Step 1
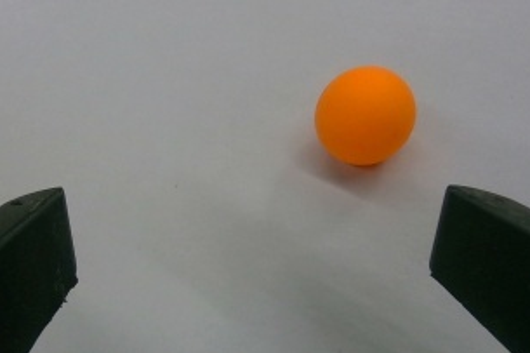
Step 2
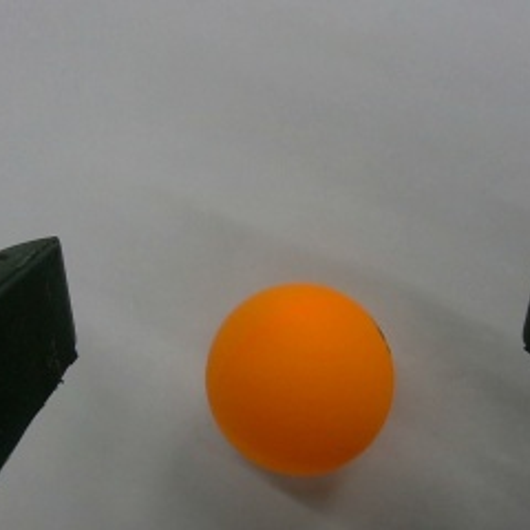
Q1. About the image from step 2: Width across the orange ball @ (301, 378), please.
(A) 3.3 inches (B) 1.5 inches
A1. B

